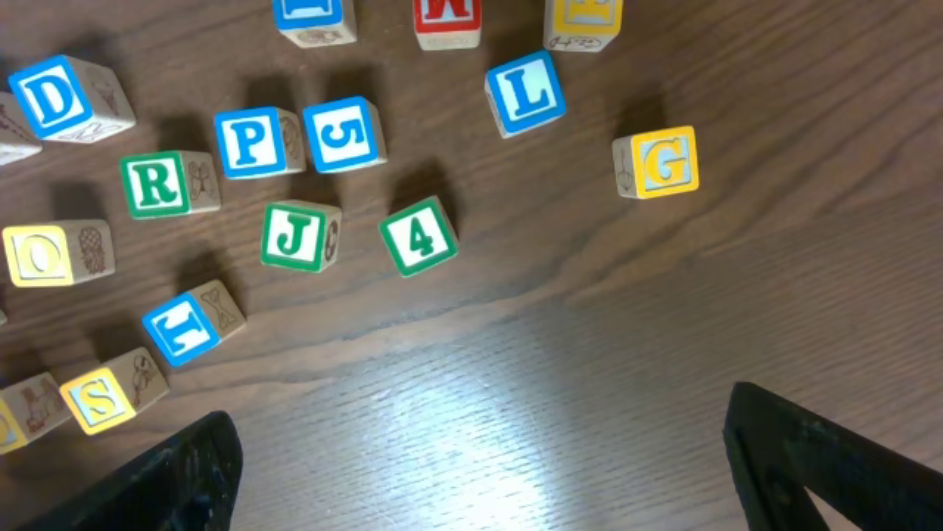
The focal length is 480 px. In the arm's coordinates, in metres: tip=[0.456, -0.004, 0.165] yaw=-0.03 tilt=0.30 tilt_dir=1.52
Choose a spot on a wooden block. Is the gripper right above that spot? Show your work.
Wooden block: pixel (61, 251)
Where the gripper would land: (466, 286)
Offset right in the image ≈ -0.198 m
Offset up in the image ≈ 0.022 m
Image right, in the arm's axes = (cos(yaw), sin(yaw)) = (cos(-0.03), sin(-0.03)) = (1.000, -0.030)
Image up, in the arm's axes = (-sin(yaw), cos(yaw)) = (0.030, 1.000)
Move = offset right · image right + offset up · image up = -0.198 · (1.000, -0.030) + 0.022 · (0.030, 1.000) = (-0.197, 0.028) m
New position = tip + move = (0.456, -0.004) + (-0.197, 0.028) = (0.259, 0.024) m
Length of the move = √((-0.197)² + 0.028²) = 0.199 m
Lined up (within 0.02 m)? 0.199 ≥ 0.02, so no
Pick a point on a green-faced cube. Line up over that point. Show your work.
Green-faced cube: pixel (171, 183)
Where the gripper would land: (466, 286)
Offset right in the image ≈ -0.141 m
Offset up in the image ≈ 0.055 m
Image right, in the arm's axes = (cos(yaw), sin(yaw)) = (cos(-0.03), sin(-0.03)) = (1.000, -0.030)
Image up, in the arm's axes = (-sin(yaw), cos(yaw)) = (0.030, 1.000)
Move = offset right · image right + offset up · image up = -0.141 · (1.000, -0.030) + 0.055 · (0.030, 1.000) = (-0.139, 0.059) m
New position = tip + move = (0.456, -0.004) + (-0.139, 0.059) = (0.317, 0.055) m
Length of the move = √((-0.139)² + 0.059²) = 0.151 m
Lined up before moving (within 0.02 m)? 0.151 ≥ 0.02, so no
